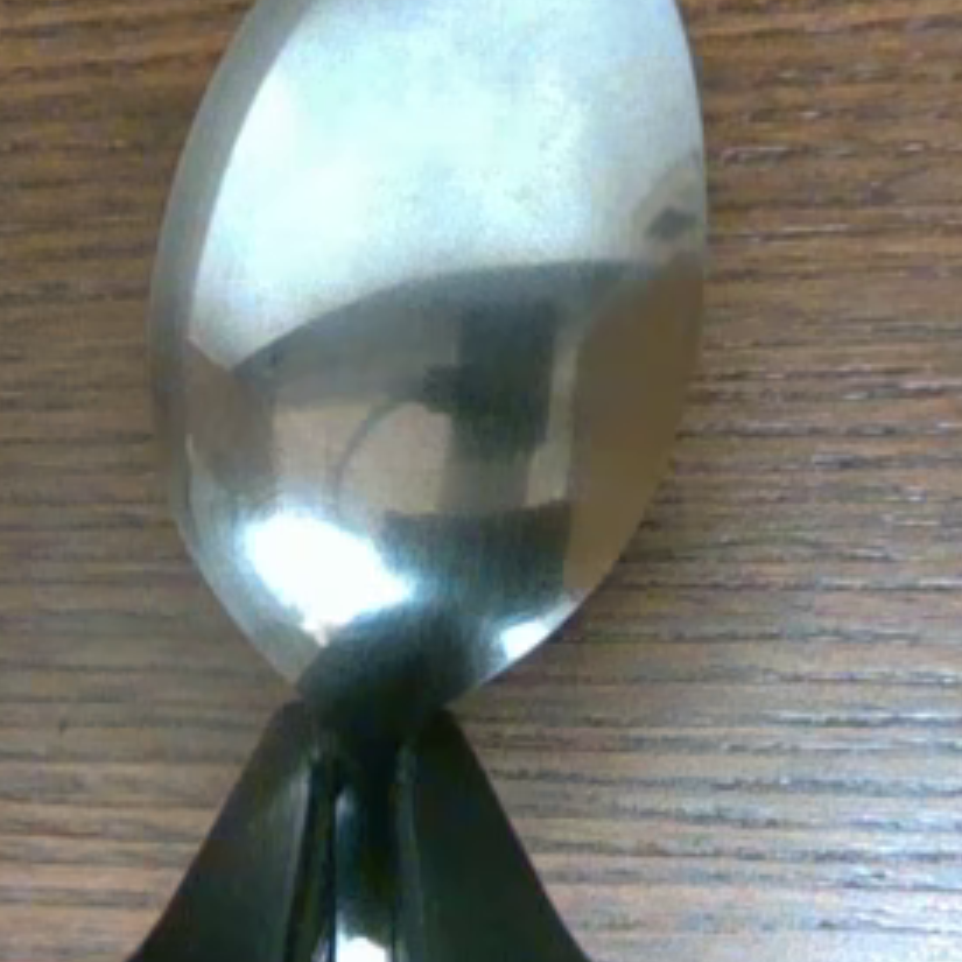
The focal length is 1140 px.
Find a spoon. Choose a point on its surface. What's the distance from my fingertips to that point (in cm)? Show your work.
Where the fingertips would meet: pixel (354, 762), depth ≈ 9.5 cm
Spoon: pixel (425, 292), depth ≈ 8.4 cm
Forward = object depth − fingertip depth = 8.4 − 9.5 = -1.1 cm
Right of the fingertips ≈ 0.5 cm
Down from the fingertips ≈ -3.9 cm
Total distance = √(forward² + right² + down²) = √((-1.1)² + 0.5² + (-3.9)²) = 4.1 cm
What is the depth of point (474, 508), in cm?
8.7
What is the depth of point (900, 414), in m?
0.090
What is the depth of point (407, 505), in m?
0.087
